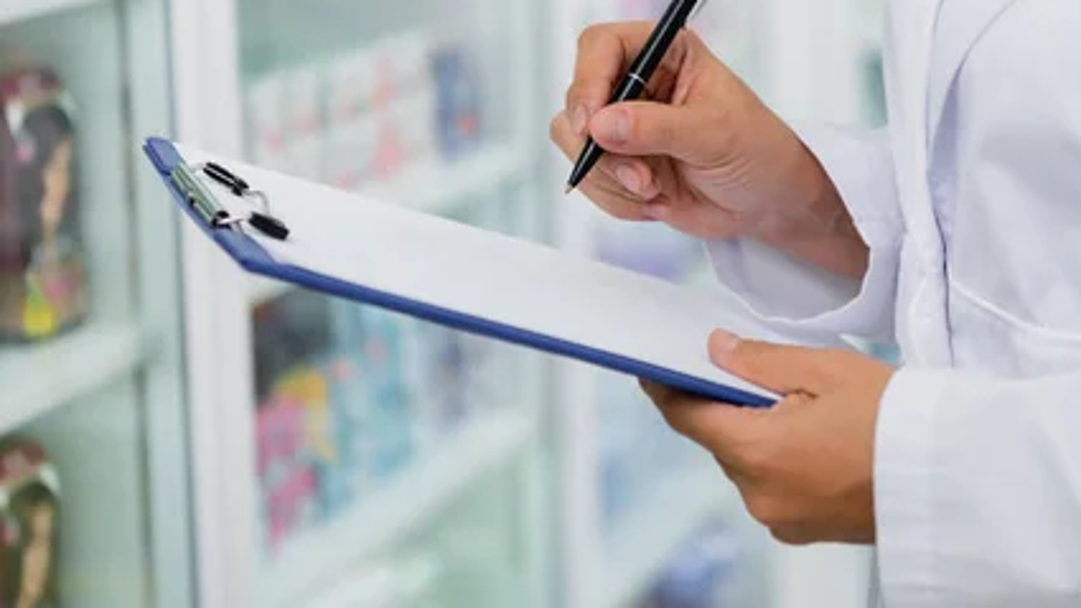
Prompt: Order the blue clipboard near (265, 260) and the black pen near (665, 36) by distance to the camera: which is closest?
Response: The blue clipboard.

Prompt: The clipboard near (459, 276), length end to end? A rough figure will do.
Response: 0.3 m.

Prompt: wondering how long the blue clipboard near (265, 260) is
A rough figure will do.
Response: 0.3 m.

